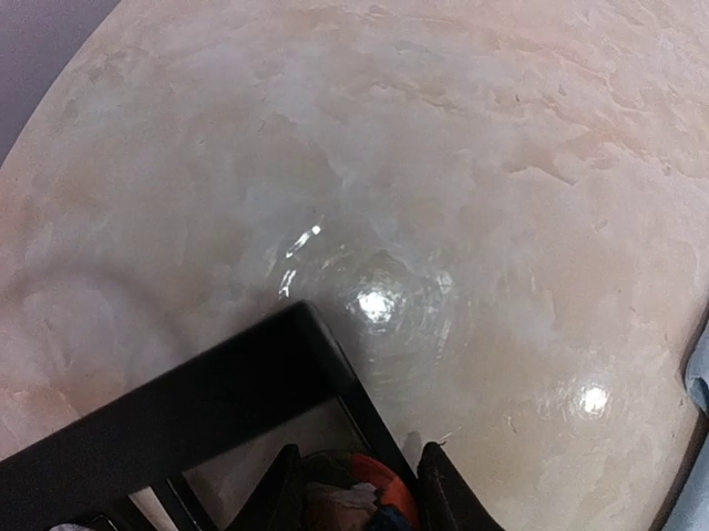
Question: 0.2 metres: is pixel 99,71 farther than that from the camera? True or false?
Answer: False

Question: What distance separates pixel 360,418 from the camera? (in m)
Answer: In this image, the depth of pixel 360,418 is roughly 0.104 metres.

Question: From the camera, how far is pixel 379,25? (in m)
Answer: Pixel 379,25 is at a depth of 0.130 metres.

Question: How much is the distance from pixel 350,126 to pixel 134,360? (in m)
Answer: distance from pixel 350,126 to pixel 134,360 is roughly 0.100 metres

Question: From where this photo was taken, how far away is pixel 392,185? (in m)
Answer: Pixel 392,185 has a depth from the camera of 0.118 metres.

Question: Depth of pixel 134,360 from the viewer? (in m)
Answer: From where the picture was taken, pixel 134,360 is about 0.105 metres away.

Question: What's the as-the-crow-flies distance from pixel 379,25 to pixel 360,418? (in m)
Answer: The 3D distance between pixel 379,25 and pixel 360,418 comes to 0.137 metres.

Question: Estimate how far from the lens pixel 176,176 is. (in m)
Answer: The range from the camera to pixel 176,176 is 0.116 metres.

